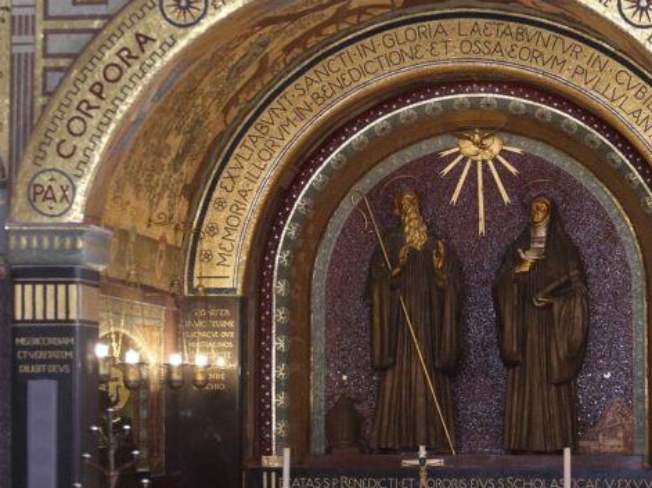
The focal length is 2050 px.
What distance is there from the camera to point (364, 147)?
19.4 m

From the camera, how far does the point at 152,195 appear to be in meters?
18.2

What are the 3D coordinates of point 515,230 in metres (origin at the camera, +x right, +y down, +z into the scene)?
(1.83, -0.13, 19.74)

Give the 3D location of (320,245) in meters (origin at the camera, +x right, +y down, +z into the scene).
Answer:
(-0.05, 0.01, 19.83)

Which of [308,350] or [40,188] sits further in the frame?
[308,350]

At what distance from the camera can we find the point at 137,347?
59.8ft

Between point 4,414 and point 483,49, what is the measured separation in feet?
18.2

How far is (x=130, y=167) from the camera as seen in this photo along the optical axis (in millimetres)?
17404

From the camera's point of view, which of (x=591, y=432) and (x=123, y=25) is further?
(x=591, y=432)

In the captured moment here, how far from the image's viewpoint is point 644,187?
18790 millimetres

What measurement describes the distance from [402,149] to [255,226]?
171 cm

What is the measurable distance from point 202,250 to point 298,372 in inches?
59.6

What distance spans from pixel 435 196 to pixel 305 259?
1.42 metres

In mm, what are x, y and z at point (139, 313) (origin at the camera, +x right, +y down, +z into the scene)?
(-1655, 614, 18282)

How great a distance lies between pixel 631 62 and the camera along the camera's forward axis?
18264mm

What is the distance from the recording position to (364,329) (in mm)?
19830

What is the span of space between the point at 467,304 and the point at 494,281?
0.37 meters

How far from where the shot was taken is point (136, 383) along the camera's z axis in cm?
1728

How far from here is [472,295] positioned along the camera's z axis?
19.8 metres

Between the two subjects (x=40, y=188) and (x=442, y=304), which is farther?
(x=442, y=304)

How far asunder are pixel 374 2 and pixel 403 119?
166 centimetres
